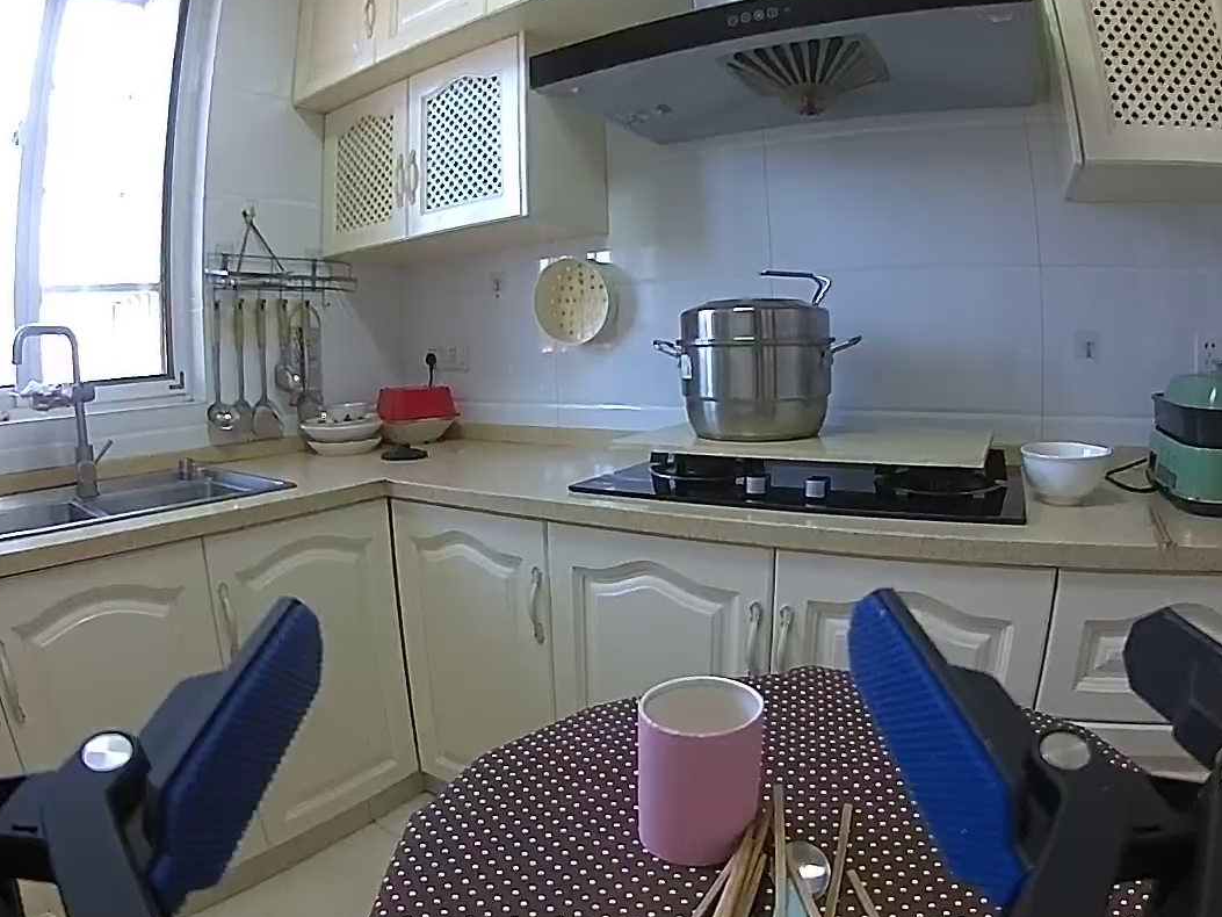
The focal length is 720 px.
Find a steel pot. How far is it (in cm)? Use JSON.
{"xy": [756, 375], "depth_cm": 123.9}
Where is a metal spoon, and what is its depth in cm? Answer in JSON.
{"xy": [808, 873], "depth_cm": 34.2}
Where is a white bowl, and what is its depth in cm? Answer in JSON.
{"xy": [1063, 469], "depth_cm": 92.1}
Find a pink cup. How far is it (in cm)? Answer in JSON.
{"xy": [698, 770], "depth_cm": 37.6}
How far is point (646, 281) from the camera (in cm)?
176.1
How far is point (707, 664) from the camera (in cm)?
111.9
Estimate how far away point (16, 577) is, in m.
0.770
